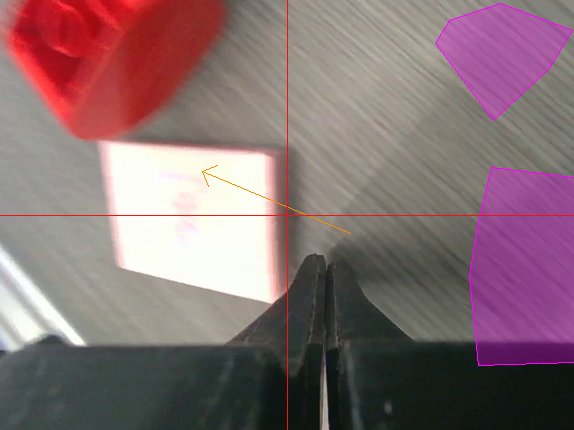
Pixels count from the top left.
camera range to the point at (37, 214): 0.231 metres
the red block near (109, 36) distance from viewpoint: 0.118 metres
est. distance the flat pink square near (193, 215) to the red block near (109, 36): 0.064 metres
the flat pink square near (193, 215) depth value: 0.163 metres
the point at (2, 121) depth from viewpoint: 0.224 metres
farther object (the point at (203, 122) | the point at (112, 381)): The point at (203, 122)
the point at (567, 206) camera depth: 0.111 metres
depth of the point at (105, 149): 0.177 metres
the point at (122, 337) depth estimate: 0.223 metres
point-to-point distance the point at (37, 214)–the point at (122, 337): 0.072 metres
